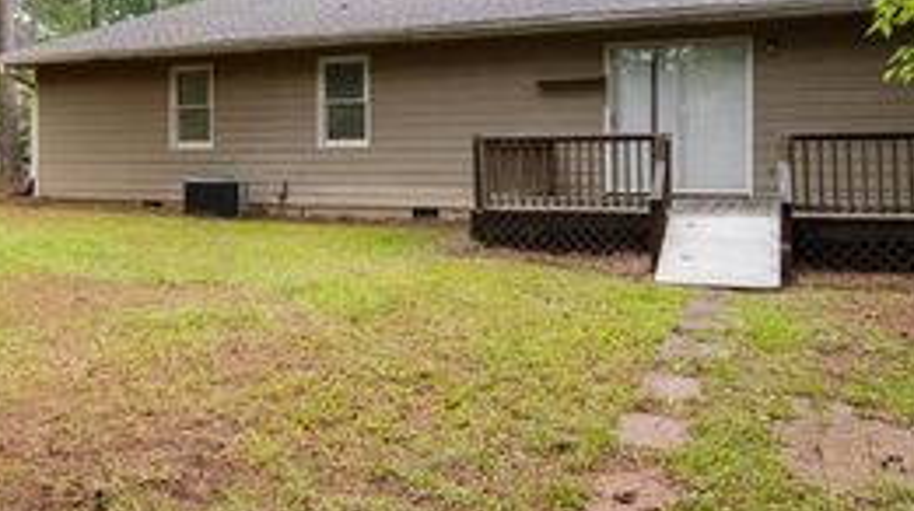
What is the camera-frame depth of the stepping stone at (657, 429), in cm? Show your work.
Edge pixels: (617, 428), (688, 435)
Physical span across the view ≈ 27.9 cm
Span in pixels = √((688 - 617)² + (435 - 428)²) = 71 px
Focal length ≈ 840 px
Depth = focal length · physical span / span in pixels = 840 · 27.9 / 71 = 330.1 cm
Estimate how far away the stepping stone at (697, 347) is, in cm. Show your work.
Edge pixels: (659, 347), (726, 347)
Physical span across the view ≈ 37.0 cm
Span in pixels = 726 - 659 = 67 px
Depth = focal length · physical span / span in pixels = 840 · 37.0 / 67 = 463.9 cm
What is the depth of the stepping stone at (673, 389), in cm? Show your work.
Edge pixels: (641, 382), (700, 394)
Physical span across the view ≈ 27.5 cm
Span in pixels = √((700 - 641)² + (394 - 382)²) = 60 px
Depth = focal length · physical span / span in pixels = 840 · 27.5 / 60 = 385.0 cm
